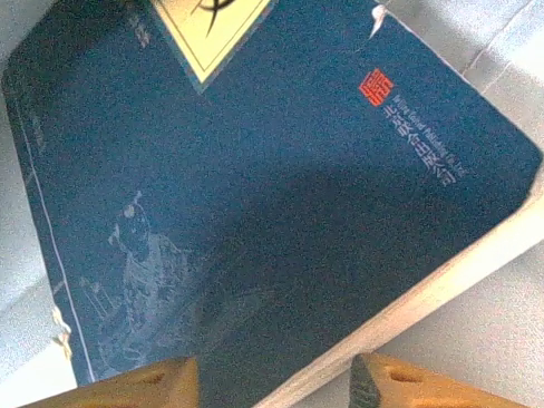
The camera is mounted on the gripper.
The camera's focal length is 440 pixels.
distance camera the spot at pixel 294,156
9.3 cm
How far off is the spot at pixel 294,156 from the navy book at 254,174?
1.1 cm
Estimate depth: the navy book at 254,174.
10.0 cm
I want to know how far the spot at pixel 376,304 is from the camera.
7.8 cm
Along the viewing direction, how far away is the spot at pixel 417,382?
7.6 cm
